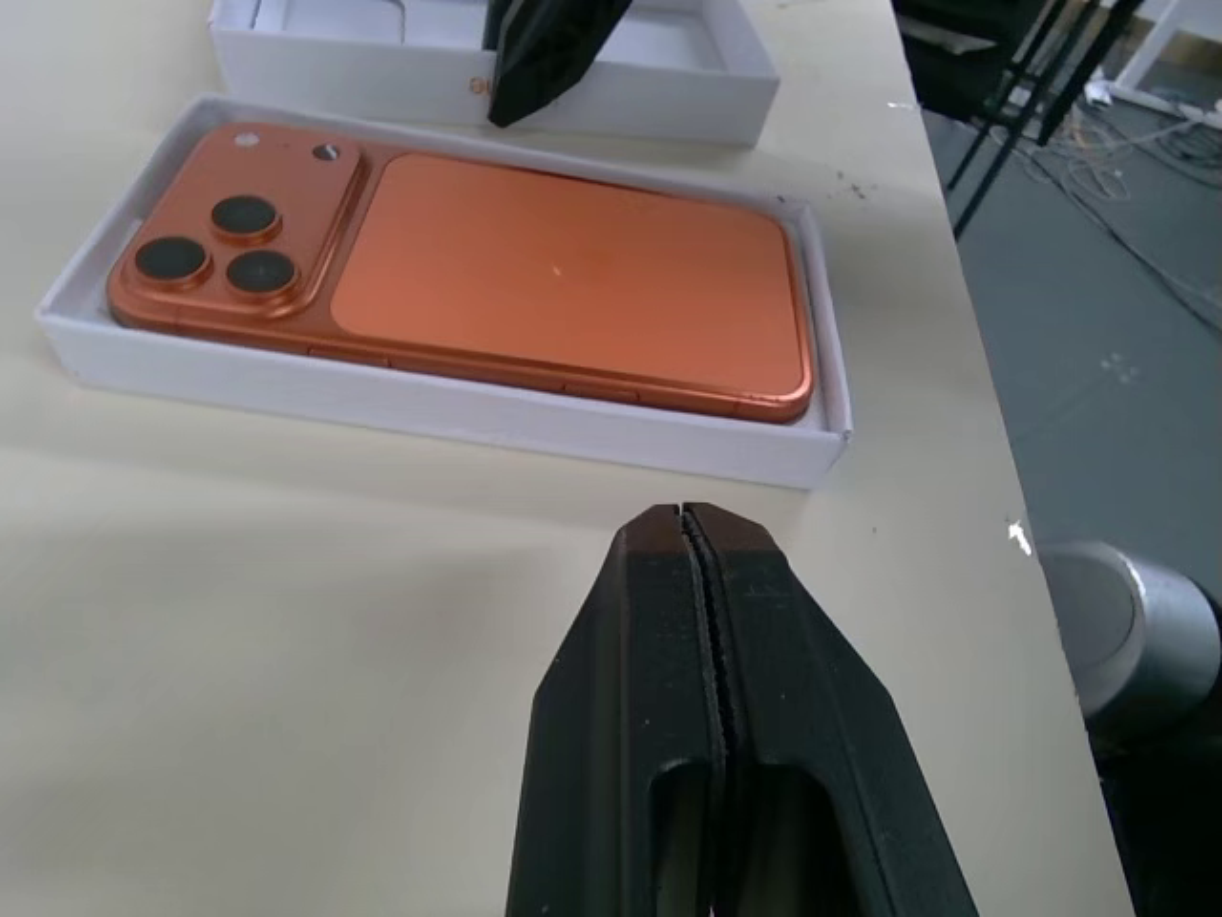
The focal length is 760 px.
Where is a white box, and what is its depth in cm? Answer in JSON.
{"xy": [107, 354], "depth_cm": 15.8}
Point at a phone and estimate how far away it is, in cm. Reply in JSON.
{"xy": [316, 243], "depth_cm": 17.0}
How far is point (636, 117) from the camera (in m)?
0.256
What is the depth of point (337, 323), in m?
0.160
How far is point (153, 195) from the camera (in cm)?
18.7
